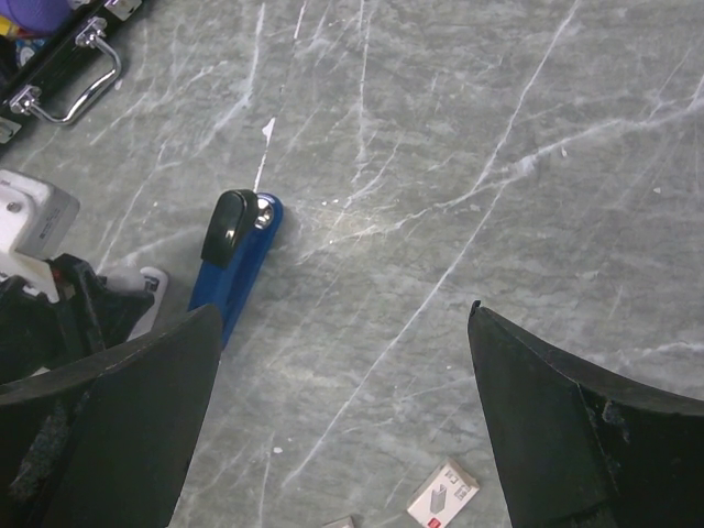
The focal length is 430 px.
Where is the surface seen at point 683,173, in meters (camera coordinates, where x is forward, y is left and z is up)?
(0.336, -0.254, 0.070)

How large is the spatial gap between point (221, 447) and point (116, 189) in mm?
275

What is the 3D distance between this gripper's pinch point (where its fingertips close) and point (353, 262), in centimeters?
23.5

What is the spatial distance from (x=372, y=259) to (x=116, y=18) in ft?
1.141

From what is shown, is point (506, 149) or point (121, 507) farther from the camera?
point (506, 149)

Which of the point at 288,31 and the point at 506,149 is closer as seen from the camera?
the point at 506,149

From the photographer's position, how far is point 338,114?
0.393m

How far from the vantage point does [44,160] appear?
1.492 ft

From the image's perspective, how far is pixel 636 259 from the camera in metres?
0.339

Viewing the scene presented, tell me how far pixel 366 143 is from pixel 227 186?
13.9cm

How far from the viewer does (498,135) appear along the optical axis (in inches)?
14.36

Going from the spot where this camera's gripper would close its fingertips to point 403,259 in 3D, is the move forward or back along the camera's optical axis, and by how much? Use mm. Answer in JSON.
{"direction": "forward", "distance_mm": 226}

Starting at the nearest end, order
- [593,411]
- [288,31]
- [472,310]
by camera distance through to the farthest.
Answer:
1. [593,411]
2. [472,310]
3. [288,31]

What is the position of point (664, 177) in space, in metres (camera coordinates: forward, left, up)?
(0.338, -0.241, 0.067)

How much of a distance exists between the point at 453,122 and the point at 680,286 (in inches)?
8.74

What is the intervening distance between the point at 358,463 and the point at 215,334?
281 millimetres

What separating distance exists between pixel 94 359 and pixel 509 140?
34.7 centimetres

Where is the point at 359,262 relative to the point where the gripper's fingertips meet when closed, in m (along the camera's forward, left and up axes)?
(0.234, -0.005, 0.018)

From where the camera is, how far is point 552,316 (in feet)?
1.146

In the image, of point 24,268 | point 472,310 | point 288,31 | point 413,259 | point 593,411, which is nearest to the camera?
point 593,411

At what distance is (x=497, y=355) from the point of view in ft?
0.391

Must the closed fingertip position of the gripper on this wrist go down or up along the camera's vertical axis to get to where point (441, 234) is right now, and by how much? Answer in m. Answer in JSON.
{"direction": "up", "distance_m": 0.042}

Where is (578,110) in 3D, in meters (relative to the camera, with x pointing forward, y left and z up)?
(0.353, -0.180, 0.125)

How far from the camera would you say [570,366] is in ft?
0.295

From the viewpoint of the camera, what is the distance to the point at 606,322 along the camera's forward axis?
1.120 feet

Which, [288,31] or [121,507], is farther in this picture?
[288,31]

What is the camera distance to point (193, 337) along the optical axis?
12.3 cm
